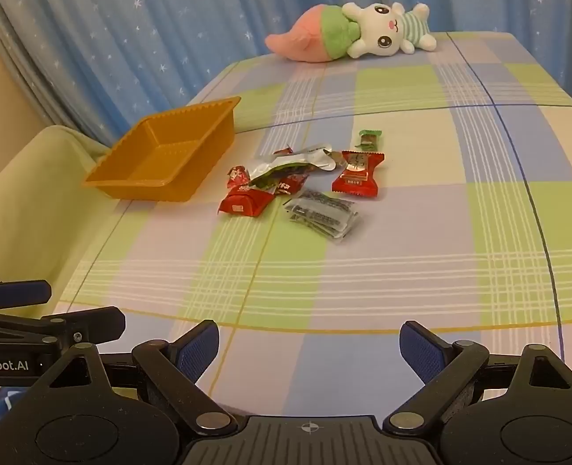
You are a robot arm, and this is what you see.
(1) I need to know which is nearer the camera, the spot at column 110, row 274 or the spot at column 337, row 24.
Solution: the spot at column 110, row 274
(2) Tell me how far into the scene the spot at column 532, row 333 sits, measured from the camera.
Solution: 19.9 cm
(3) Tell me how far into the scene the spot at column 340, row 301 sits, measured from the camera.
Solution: 28.5 cm
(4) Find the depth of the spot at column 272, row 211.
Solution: 39.5 cm
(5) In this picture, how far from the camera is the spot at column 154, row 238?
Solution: 44.1 cm
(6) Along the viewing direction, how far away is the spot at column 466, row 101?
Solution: 42.1 cm
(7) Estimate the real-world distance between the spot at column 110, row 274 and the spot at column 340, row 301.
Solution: 33.3 cm
